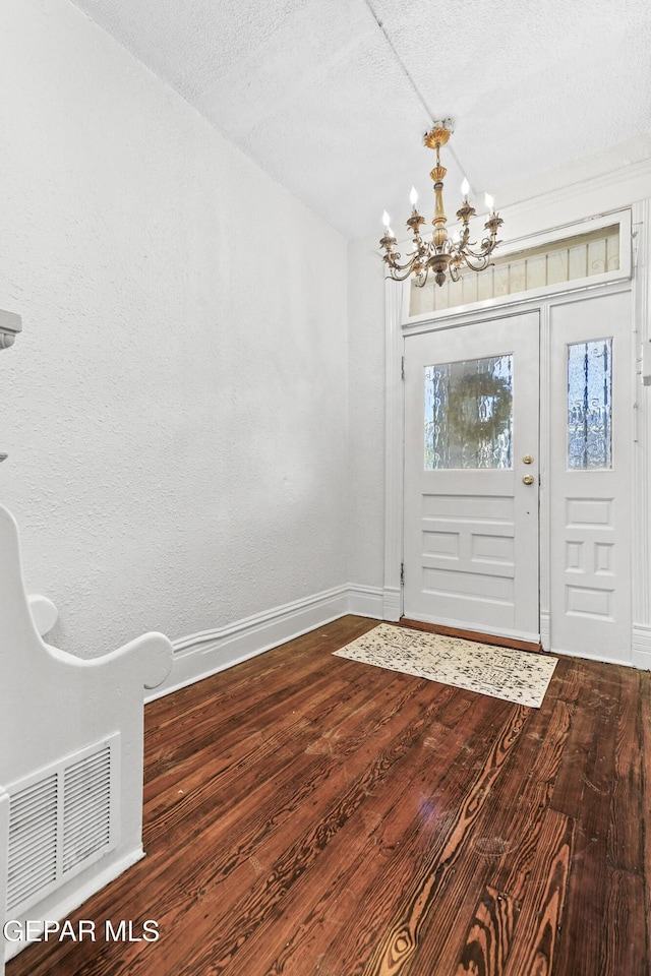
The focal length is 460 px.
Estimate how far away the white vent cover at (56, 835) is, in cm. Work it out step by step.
Opposite edges: (117, 735), (10, 914)
True size ≈ 44.8 cm
Size in pixels = √((117 − 10)² + (914 − 735)²) = 209 px
Depth = focal length × true size / size in pixels = 460 × 44.8 / 209 = 98.6 cm
